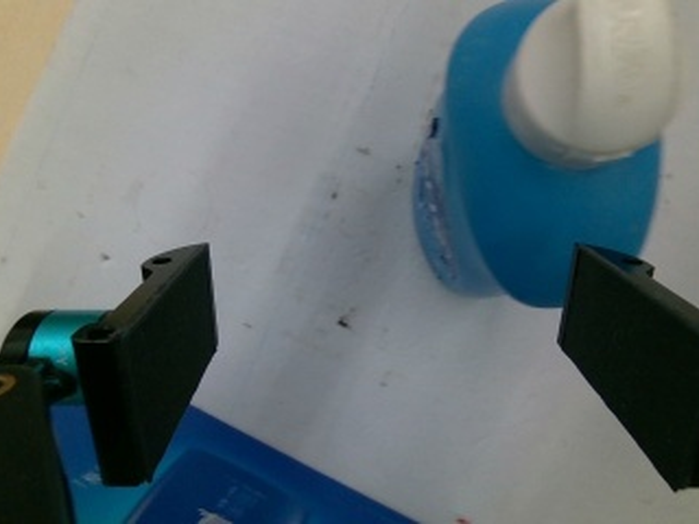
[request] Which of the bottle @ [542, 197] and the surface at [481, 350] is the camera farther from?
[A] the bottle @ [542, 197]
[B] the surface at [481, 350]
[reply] [B]
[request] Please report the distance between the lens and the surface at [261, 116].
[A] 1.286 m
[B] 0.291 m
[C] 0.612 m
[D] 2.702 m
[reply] [B]
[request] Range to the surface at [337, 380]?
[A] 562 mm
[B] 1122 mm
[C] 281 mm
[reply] [C]
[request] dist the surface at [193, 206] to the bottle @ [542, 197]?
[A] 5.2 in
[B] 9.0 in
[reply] [B]
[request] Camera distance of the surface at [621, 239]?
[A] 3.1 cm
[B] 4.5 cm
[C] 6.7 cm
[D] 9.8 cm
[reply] [D]
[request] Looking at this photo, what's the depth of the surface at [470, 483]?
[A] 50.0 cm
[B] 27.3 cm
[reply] [B]
